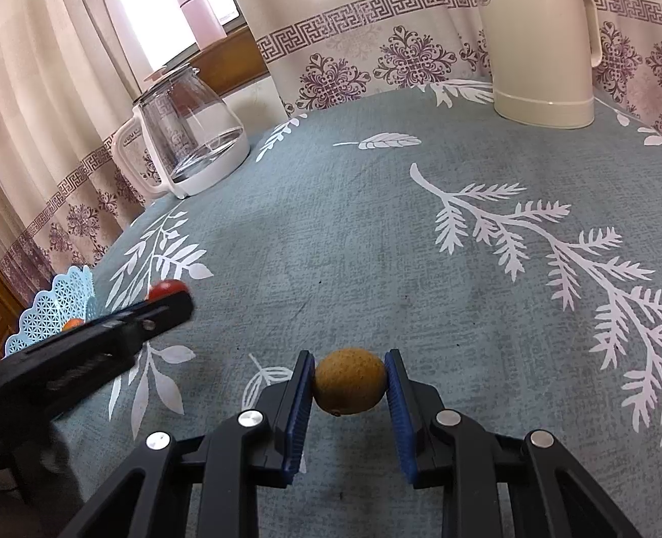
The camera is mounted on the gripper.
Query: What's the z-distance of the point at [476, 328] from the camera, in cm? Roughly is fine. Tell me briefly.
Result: Around 13 centimetres.
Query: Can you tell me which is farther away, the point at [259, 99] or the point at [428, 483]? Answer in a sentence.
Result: The point at [259, 99] is further.
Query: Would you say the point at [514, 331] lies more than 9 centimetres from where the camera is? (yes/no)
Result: yes
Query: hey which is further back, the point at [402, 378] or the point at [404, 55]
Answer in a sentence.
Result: The point at [404, 55] is more distant.
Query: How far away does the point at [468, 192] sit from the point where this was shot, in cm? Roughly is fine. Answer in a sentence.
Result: I'd estimate 20 centimetres.
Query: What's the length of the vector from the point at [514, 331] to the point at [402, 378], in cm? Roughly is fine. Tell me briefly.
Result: Just about 7 centimetres.
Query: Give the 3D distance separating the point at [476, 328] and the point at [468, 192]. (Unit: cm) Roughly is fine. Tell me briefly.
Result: About 11 centimetres apart.
